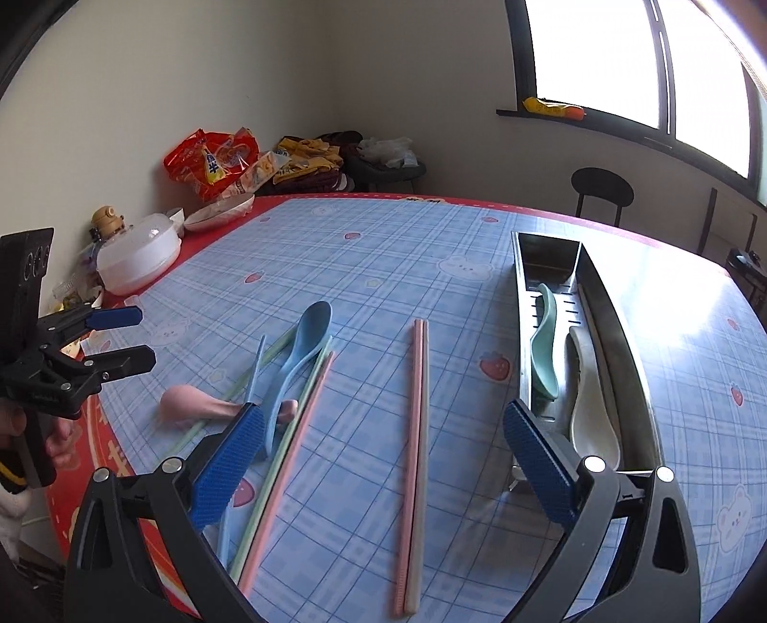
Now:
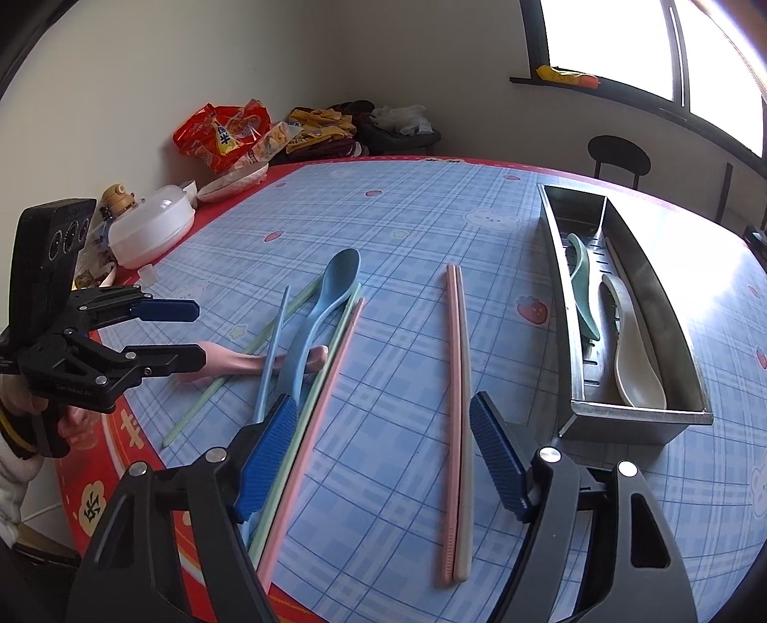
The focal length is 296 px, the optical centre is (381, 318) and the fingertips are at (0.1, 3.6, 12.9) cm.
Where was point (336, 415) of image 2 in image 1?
[304, 464]
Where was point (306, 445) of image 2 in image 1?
[277, 489]
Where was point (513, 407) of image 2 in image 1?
[469, 462]
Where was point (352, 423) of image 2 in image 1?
[318, 472]
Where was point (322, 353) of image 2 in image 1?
[293, 407]
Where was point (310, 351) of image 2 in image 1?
[282, 403]
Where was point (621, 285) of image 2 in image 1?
[587, 338]
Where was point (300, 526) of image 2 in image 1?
[271, 560]
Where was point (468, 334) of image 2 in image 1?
[429, 391]
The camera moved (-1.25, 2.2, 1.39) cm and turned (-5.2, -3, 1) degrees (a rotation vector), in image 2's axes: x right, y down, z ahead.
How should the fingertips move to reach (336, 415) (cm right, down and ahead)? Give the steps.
Match in image 1: (304, 464)
Lens distortion: too large to triangulate
Depth ≈ 16.7 cm
Right of the camera ≈ -2.7 cm
Down from the camera ≈ 5.7 cm
From the fingertips = (right, down, depth) - fingertips = (-2.7, 5.7, 16.7) - (0.1, 3.6, 12.9) = (-2.8, 2.1, 3.8) cm
If I closed now, would that point be between the fingertips? no
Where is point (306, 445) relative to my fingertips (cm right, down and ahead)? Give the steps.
Match in image 1: (277, 489)
Lens distortion: too large to triangulate
Depth ≈ 15.0 cm
Right of the camera ≈ -4.2 cm
Down from the camera ≈ 7.1 cm
From the fingertips = (right, down, depth) - fingertips = (-4.2, 7.1, 15.0) - (0.1, 3.6, 12.9) = (-4.3, 3.5, 2.1) cm
If I closed now, would that point be between the fingertips? no
